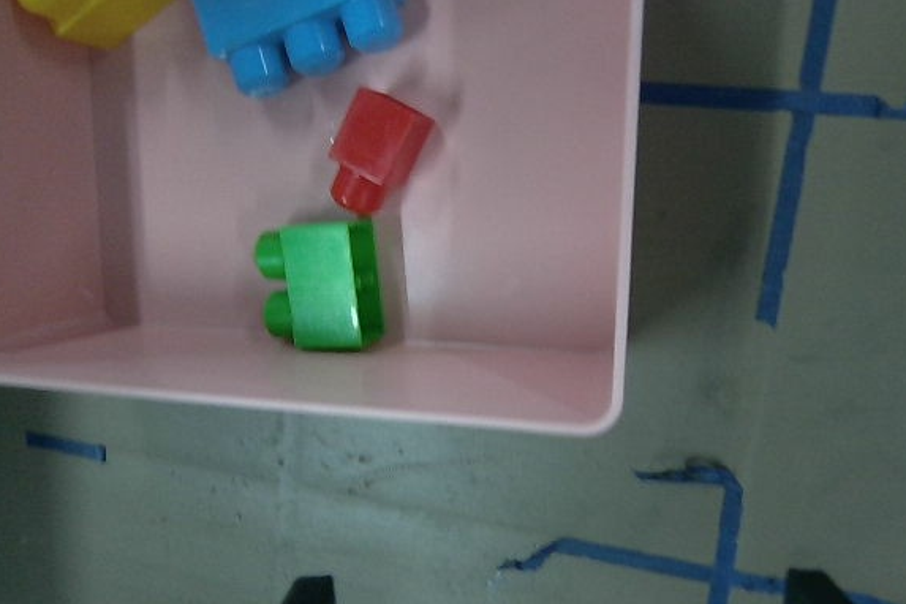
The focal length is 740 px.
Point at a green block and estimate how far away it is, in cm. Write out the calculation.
Position in the image: (328, 309)
Endpoints: (312, 225), (325, 348)
Size in pixels = √((325 − 312)² + (348 − 225)²) = 124 px
Real size ≈ 6.1 cm
Distance from the camera = focal length × real size / size in pixels = 740 × 6.1 / 124 = 36.4 cm
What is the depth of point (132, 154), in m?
0.413
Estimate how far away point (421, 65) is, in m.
0.369
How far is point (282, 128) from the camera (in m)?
0.392
